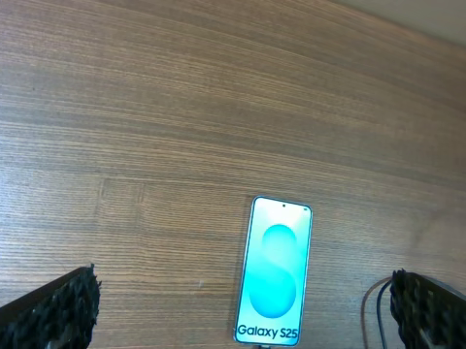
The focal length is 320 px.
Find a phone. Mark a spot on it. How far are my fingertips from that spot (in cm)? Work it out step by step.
Where the fingertips would meet: at (247, 286), depth ≈ 9.5 cm
Phone: at (268, 324), depth ≈ 31.4 cm
Forward = object depth - fingertip depth = 31.4 - 9.5 = 21.9 cm
Right of the fingertips ≈ 1.8 cm
Down from the fingertips ≈ 11.5 cm
Distance = √(forward² + right² + down²) = √(21.9² + 1.8² + 11.5²) = 24.8 cm
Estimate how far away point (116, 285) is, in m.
0.286
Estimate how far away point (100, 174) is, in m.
0.300
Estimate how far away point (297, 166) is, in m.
0.369
